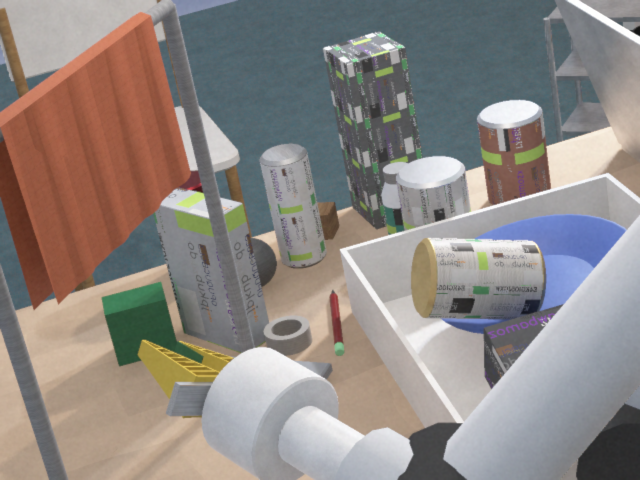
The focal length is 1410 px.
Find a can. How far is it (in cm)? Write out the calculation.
Location: (477, 278)
Opposite edges: (411, 277), (545, 280)
Apparent span = √((545 - 411)² + (280 - 277)²) = 134 px
Physical span ≈ 12.4 cm
Depth = focal length × physical span / apparent span = 1410 × 12.4 / 134 = 130.5 cm
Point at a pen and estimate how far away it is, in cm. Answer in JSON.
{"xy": [336, 324], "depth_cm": 144.4}
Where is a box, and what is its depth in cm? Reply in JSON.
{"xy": [205, 269], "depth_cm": 142.0}
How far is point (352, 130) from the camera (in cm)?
160.7
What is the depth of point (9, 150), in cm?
101.8
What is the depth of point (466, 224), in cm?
146.8
